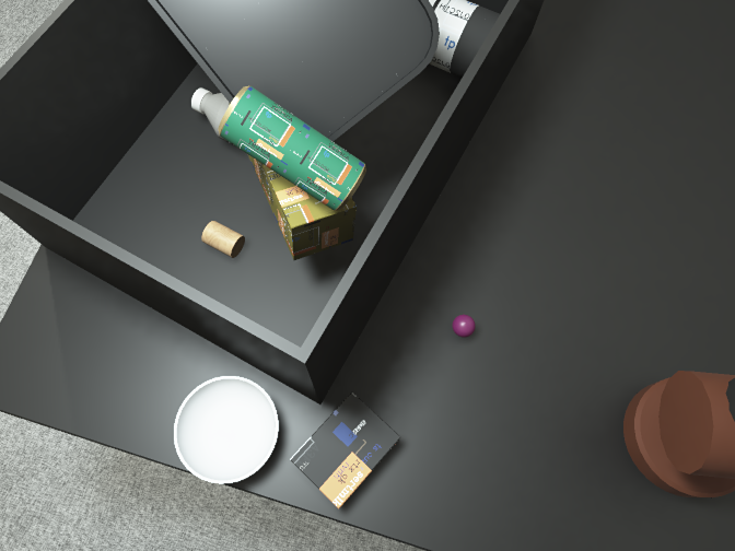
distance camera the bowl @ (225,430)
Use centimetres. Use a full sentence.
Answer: Seen from the camera, the bowl @ (225,430) lies at a depth of 63.8 cm.
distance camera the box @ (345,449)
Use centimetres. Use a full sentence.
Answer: Seen from the camera, the box @ (345,449) lies at a depth of 61.1 cm.
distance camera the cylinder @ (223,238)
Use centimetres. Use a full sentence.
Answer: Seen from the camera, the cylinder @ (223,238) lies at a depth of 68.8 cm.
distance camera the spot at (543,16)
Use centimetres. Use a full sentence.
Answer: Seen from the camera, the spot at (543,16) lies at a depth of 85.7 cm.
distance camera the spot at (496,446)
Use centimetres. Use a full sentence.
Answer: Seen from the camera, the spot at (496,446) lies at a depth of 64.2 cm.
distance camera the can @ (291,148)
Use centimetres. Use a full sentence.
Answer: Seen from the camera, the can @ (291,148) lies at a depth of 51.6 cm.
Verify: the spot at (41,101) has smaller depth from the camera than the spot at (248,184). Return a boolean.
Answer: true
